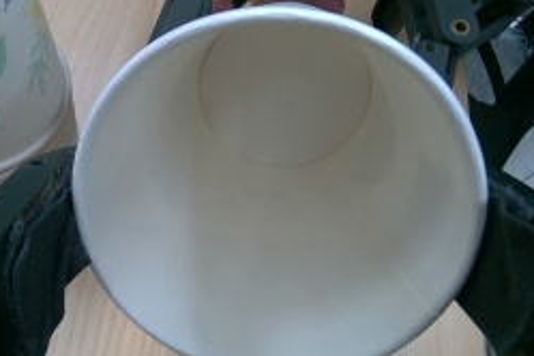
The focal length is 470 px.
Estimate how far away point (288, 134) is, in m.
0.155
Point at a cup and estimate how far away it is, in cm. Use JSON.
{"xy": [286, 202], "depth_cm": 13.9}
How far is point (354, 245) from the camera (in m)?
0.108
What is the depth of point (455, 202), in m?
0.082
